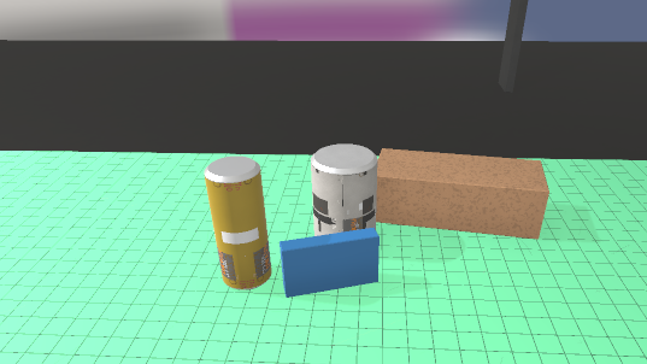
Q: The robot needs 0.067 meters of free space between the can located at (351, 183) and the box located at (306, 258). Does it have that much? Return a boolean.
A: false
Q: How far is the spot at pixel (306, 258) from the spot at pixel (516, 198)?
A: 0.259 meters
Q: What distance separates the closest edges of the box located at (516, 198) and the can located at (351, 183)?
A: 0.013 meters
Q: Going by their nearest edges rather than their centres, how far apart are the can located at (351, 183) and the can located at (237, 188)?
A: 0.066 meters
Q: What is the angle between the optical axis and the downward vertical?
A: 63°
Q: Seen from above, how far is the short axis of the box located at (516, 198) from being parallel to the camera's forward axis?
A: 14°
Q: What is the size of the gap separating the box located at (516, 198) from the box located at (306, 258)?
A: 0.103 meters
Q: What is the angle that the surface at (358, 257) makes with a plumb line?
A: 0°
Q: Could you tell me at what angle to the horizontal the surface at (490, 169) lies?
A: 0°
